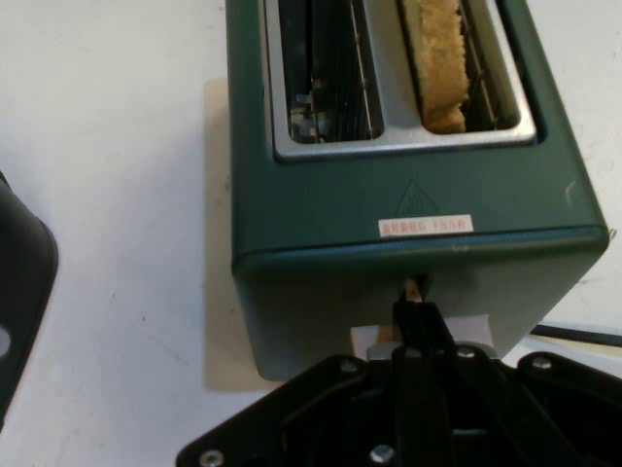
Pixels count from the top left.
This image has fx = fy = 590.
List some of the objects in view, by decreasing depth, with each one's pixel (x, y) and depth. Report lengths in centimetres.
- bread slice: [434, 36], 20.5 cm
- green toaster: [342, 196], 20.2 cm

